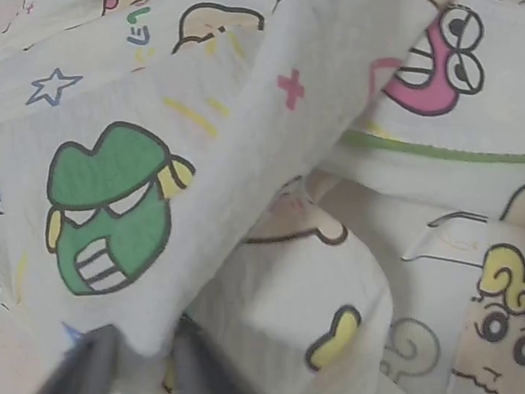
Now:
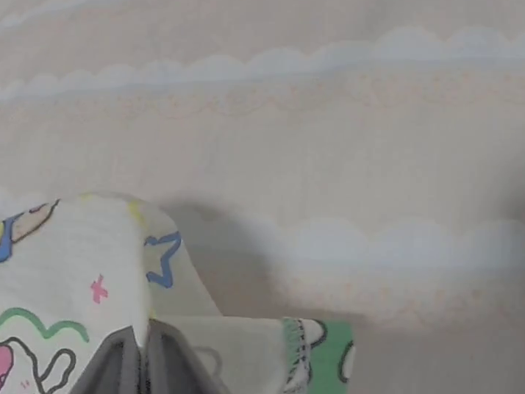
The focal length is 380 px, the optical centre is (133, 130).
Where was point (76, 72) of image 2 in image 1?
out of view
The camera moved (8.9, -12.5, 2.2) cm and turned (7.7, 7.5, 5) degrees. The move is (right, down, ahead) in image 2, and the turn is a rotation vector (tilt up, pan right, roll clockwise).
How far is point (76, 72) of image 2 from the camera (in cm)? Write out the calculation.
In image 1: out of view, so can't triangulate
Depth by eye: about 23.2 cm
